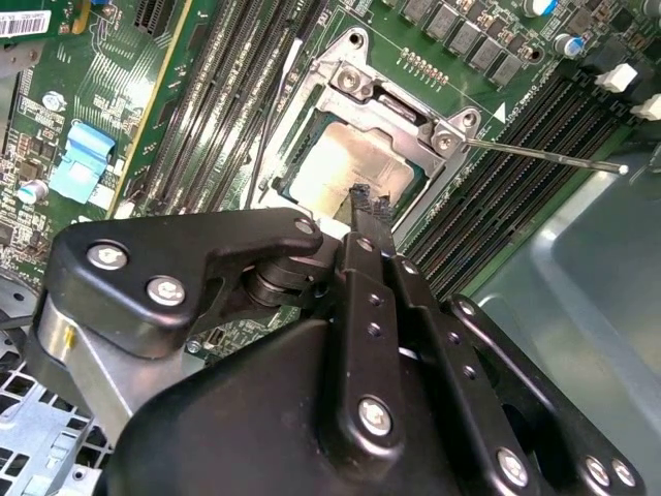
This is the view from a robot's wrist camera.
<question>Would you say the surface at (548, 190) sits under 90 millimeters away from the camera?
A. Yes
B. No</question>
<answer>B</answer>
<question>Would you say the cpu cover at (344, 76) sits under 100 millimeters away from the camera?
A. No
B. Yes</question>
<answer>A</answer>
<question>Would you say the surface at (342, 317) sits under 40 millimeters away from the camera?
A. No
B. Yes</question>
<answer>A</answer>
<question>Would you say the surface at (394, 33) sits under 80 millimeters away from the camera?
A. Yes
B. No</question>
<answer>B</answer>
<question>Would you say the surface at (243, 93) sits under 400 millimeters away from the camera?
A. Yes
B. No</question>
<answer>A</answer>
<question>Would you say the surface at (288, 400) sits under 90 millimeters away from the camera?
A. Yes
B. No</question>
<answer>A</answer>
